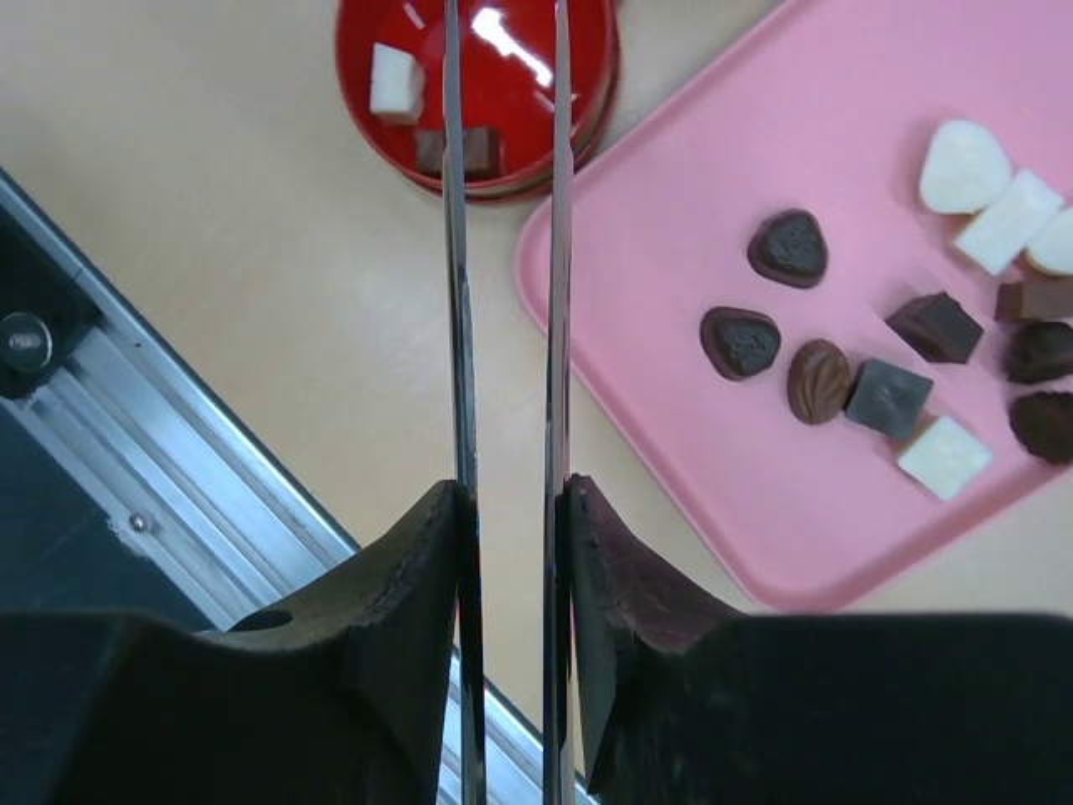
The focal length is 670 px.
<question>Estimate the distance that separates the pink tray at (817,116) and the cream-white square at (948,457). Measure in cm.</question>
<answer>14.7 cm</answer>
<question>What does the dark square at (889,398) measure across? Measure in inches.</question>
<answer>1.1 in</answer>
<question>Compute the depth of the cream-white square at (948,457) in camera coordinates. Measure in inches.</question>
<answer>10.4 in</answer>
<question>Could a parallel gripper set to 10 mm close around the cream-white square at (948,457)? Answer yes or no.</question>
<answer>no</answer>
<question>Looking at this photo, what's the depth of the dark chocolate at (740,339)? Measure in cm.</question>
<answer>26.8 cm</answer>
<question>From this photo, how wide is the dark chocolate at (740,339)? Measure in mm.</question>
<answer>32 mm</answer>
